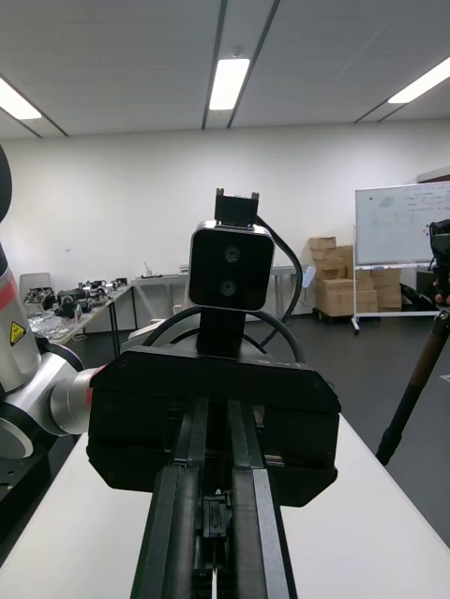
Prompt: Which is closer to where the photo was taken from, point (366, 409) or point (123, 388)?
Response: Point (123, 388).

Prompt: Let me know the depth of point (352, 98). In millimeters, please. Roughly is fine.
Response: 4207 mm.

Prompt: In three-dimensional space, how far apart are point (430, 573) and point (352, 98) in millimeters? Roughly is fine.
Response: 4733 mm.

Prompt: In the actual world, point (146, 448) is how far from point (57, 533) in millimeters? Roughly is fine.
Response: 674 mm.

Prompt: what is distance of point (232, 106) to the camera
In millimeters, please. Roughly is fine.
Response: 4159 mm.

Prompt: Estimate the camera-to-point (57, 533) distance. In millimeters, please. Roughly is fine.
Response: 672 mm.

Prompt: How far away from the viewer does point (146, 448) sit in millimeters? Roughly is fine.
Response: 169 mm.

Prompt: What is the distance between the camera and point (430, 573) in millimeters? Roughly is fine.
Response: 546 mm.

